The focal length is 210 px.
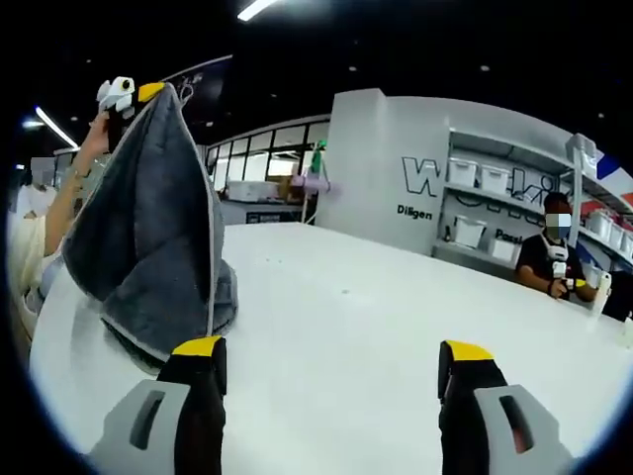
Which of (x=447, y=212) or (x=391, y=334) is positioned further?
(x=447, y=212)

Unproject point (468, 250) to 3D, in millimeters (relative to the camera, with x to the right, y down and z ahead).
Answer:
(1266, 28, 1601)

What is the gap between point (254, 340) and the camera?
230 millimetres

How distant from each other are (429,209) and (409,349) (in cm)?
243.6

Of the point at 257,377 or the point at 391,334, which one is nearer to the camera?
the point at 257,377

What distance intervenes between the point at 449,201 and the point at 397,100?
1.574 m

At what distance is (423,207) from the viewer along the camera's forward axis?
2361mm

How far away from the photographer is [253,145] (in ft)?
16.088

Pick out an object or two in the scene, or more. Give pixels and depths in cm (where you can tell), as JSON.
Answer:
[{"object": "white table", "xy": [376, 317], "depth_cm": 33.1}, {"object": "grey towel", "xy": [148, 237]}]

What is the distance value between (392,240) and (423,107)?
6.245 feet

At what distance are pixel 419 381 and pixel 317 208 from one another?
115.37 inches

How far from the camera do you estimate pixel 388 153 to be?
2485 mm

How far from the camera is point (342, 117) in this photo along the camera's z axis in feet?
8.585

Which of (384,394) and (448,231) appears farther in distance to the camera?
(448,231)

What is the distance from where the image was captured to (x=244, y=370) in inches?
7.04

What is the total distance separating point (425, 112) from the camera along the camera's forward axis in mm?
2120

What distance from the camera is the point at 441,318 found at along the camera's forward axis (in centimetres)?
34.3

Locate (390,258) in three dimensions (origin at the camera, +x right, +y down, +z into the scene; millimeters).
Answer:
(224, 40, 741)
